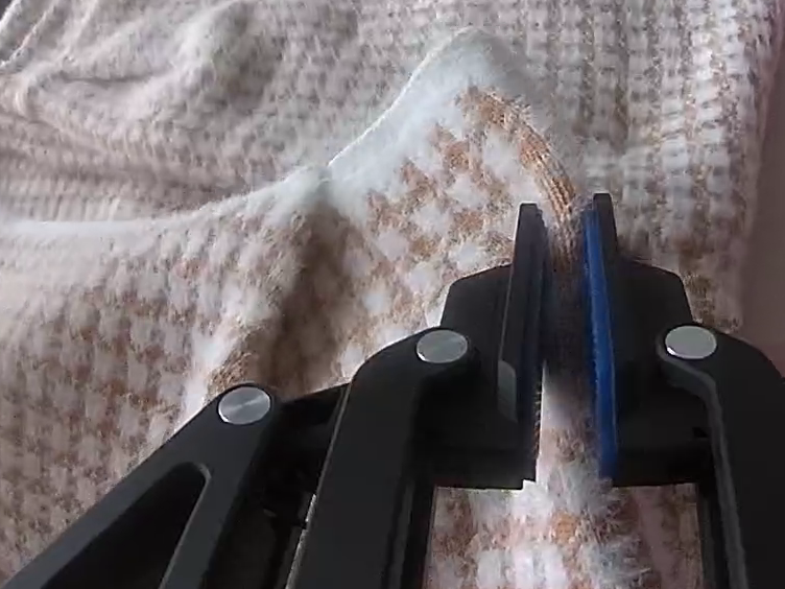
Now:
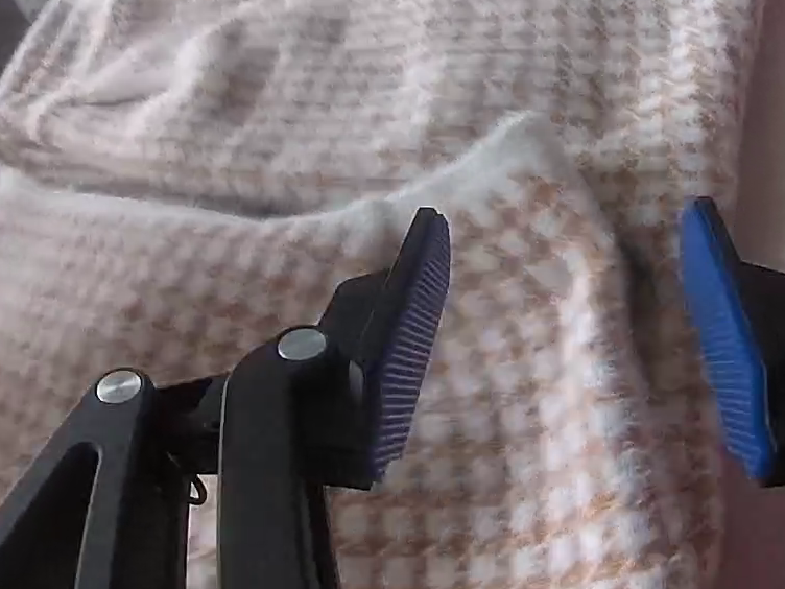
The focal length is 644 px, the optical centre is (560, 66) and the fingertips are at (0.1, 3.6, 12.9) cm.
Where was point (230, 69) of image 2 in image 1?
[239, 56]
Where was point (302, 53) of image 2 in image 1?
[314, 45]
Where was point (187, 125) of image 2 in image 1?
[195, 112]
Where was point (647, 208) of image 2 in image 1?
[675, 225]
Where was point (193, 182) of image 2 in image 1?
[199, 171]
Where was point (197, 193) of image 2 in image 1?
[202, 184]
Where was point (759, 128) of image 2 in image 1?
[774, 155]
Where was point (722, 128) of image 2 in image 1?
[745, 154]
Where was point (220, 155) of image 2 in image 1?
[229, 144]
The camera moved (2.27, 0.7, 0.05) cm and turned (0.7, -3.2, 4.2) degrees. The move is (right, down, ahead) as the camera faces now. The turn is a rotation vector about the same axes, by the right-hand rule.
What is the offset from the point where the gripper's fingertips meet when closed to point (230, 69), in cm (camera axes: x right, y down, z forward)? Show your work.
Same point in image 1: (239, 56)
Lens distortion: too large to triangulate
Estimated depth ≈ 26.1 cm
Right of the camera ≈ -14.8 cm
Down from the camera ≈ 0.1 cm
Offset = (right, down, depth) - fingertips = (-14.8, 0.1, 26.1) - (0.1, 3.6, 12.9) = (-14.9, -3.5, 13.2) cm
Would the fingertips close on that exact spot? no
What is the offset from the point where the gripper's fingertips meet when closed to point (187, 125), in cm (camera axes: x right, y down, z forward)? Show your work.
Same point in image 1: (195, 112)
Lens distortion: too large to triangulate
Estimated depth ≈ 23.6 cm
Right of the camera ≈ -15.6 cm
Down from the camera ≈ 2.5 cm
Offset = (right, down, depth) - fingertips = (-15.6, 2.5, 23.6) - (0.1, 3.6, 12.9) = (-15.7, -1.1, 10.7) cm
Would the fingertips close on that exact spot? no
